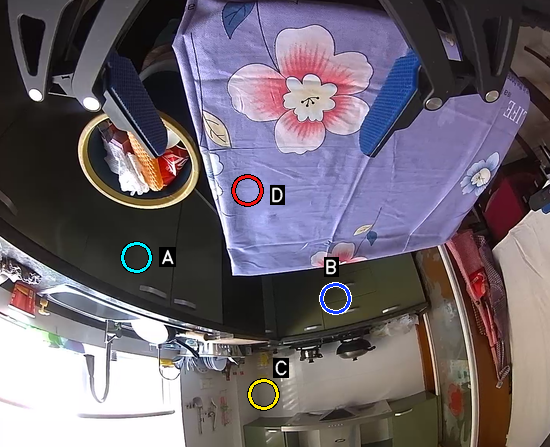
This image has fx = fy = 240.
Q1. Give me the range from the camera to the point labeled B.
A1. 185.9cm

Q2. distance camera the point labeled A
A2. 71.0cm

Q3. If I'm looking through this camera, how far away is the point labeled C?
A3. 204.0cm

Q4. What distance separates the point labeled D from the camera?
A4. 36.8cm

